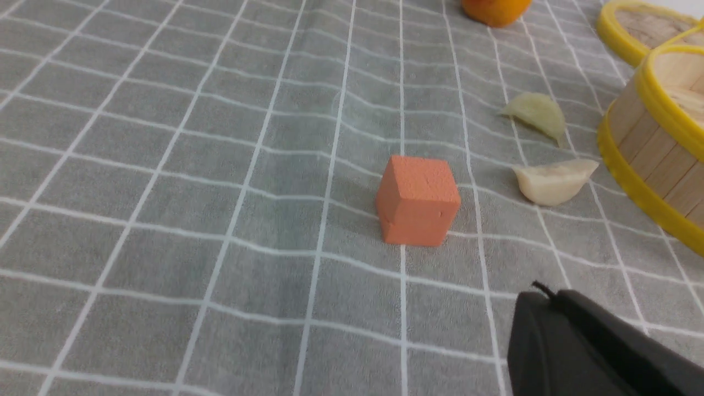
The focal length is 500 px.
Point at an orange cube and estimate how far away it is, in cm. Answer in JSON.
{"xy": [419, 201], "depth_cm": 25.6}
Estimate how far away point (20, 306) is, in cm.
20.3
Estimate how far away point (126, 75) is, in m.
0.328
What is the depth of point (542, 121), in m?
0.414
